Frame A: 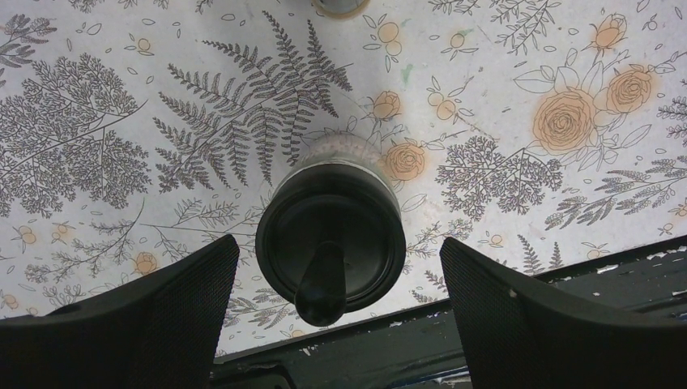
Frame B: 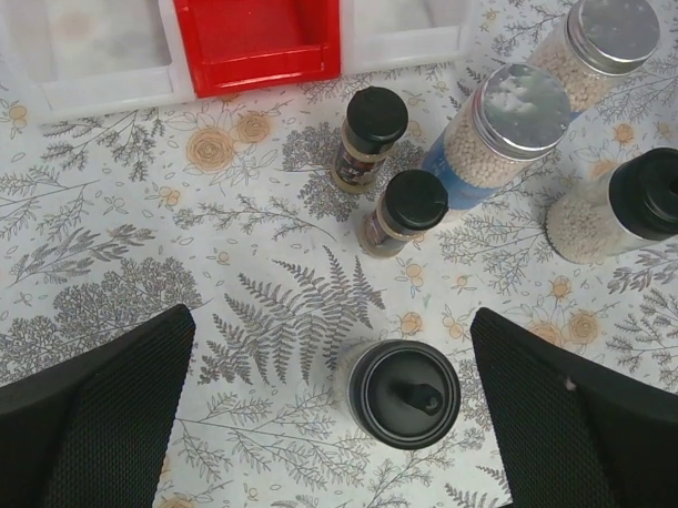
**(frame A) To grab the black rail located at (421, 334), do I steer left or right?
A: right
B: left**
A

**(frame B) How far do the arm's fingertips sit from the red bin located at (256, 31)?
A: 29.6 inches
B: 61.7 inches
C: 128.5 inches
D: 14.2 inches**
D

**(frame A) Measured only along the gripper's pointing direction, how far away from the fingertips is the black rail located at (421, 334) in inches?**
0.6 inches

